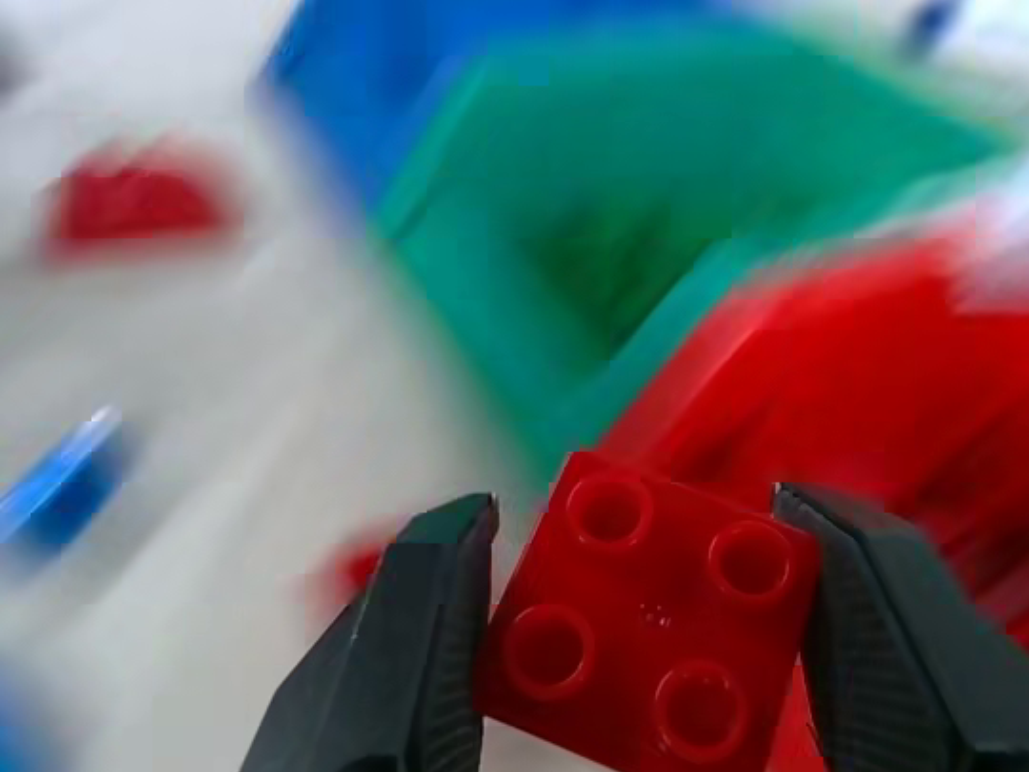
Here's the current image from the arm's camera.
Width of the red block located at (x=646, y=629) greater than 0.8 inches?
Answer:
yep
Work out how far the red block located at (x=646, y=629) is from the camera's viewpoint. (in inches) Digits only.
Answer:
3.1
